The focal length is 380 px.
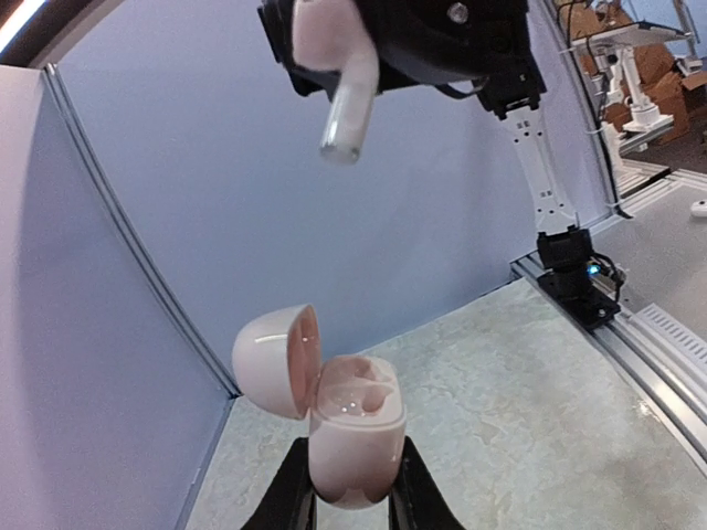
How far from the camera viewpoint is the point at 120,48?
0.63m

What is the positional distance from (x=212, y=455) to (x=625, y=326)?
2.524 feet

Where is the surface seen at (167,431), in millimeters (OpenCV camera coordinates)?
(-357, 337, 626)

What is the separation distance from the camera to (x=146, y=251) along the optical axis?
78.8 cm

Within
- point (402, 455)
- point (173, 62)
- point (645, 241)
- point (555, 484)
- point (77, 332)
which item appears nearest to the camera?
point (402, 455)

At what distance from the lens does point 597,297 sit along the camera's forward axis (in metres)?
0.52

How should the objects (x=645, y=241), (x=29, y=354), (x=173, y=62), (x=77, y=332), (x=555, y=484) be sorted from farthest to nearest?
(x=173, y=62) → (x=645, y=241) → (x=77, y=332) → (x=29, y=354) → (x=555, y=484)

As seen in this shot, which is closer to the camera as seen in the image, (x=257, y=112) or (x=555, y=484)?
(x=555, y=484)

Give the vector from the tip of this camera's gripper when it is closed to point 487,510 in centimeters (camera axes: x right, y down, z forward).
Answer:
(15.0, 22.2, 23.6)

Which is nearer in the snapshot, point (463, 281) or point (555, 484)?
point (555, 484)

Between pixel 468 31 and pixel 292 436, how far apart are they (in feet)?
2.16

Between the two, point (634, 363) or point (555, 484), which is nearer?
point (555, 484)

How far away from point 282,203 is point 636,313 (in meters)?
0.67

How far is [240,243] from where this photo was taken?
2.554ft

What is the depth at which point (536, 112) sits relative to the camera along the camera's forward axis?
0.42 metres

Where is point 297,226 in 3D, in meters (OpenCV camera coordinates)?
(-0.107, -0.067, 0.765)

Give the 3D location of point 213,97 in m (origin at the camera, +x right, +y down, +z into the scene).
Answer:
(-0.274, -0.326, 0.678)

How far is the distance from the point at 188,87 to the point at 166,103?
0.196 feet

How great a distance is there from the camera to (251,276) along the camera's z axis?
0.80m

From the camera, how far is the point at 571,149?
685 millimetres

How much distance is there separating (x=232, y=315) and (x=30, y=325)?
462 mm

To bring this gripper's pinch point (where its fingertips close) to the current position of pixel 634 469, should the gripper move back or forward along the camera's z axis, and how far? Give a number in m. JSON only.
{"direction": "forward", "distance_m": 0.176}

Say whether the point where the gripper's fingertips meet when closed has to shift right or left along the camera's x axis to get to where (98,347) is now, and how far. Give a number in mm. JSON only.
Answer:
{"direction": "left", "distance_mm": 454}

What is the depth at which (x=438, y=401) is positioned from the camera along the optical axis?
53.2cm

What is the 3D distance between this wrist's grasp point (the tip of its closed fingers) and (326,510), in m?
0.44

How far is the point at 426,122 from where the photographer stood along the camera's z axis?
2.270 feet
